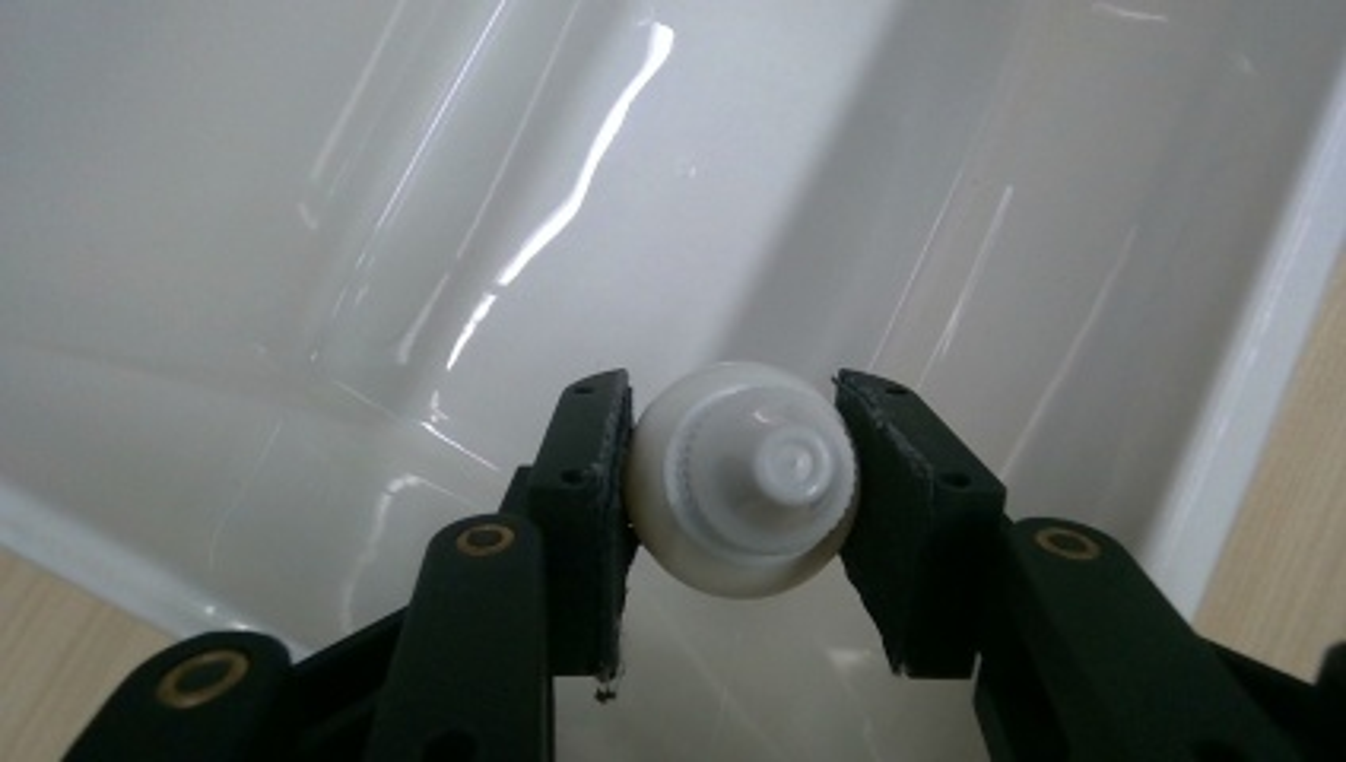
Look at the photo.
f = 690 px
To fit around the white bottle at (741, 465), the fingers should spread 2.9 cm.
